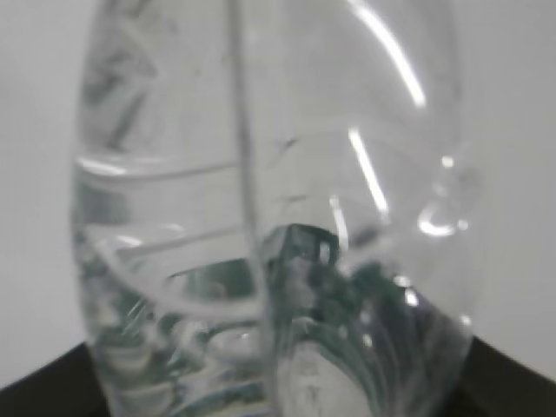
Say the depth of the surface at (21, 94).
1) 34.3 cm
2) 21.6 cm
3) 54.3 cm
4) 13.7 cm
1) 34.3 cm
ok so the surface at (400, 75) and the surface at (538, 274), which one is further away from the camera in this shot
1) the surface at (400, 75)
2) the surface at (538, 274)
1) the surface at (400, 75)
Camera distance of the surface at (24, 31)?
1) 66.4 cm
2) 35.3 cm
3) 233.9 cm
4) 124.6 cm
2) 35.3 cm
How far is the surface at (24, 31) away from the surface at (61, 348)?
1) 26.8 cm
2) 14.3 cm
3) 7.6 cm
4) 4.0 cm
1) 26.8 cm
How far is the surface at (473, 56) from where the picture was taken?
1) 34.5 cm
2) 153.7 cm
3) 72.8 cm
1) 34.5 cm
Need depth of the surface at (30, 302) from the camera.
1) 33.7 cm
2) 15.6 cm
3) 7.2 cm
1) 33.7 cm
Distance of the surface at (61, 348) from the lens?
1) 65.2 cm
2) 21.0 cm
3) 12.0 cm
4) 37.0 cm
4) 37.0 cm
